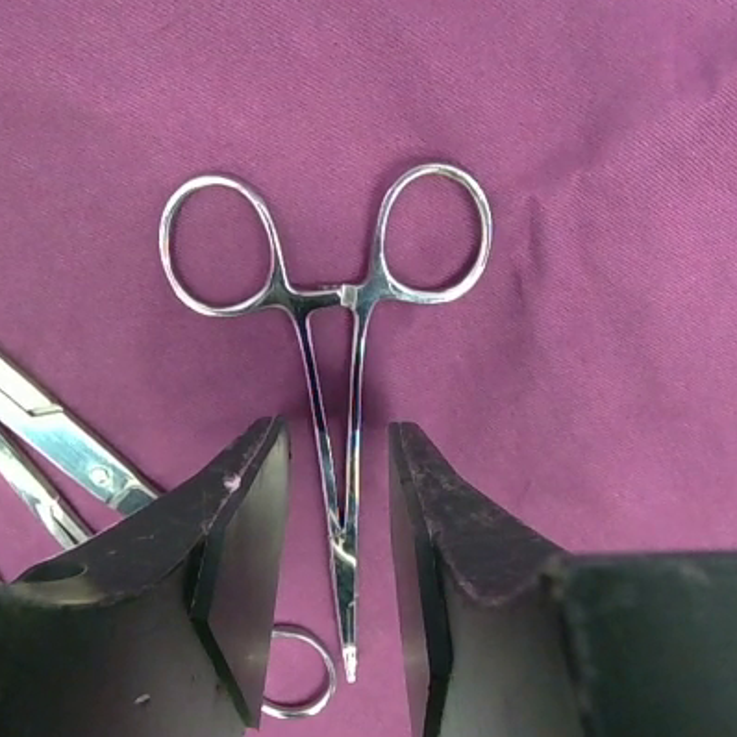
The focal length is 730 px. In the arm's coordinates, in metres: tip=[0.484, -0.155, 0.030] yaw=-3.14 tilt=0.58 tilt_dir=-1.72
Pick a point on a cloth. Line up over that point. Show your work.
Cloth: pixel (689, 93)
Going straight down, the gripper lands at: (333, 416)
Offset right in the image ≈ 0.070 m
Offset up in the image ≈ 0.066 m
Image right, in the arm's axes = (cos(yaw), sin(yaw)) = (cos(-3.14), sin(-3.14)) = (-1.000, -0.002)
Image up, in the arm's axes = (-sin(yaw), cos(yaw)) = (0.002, -1.000)
Move = offset right × image right + offset up × image up = 0.070 × (-1.000, -0.002) + 0.066 × (0.002, -1.000) = (-0.070, -0.066) m
Goal = tip + move = (0.484, -0.155) + (-0.070, -0.066) = (0.414, -0.221) m
Distance to move = √((-0.070)² + (-0.066)²) = 0.096 m
Lined up before moving (within 0.02 m)? 0.096 ≥ 0.02, so no
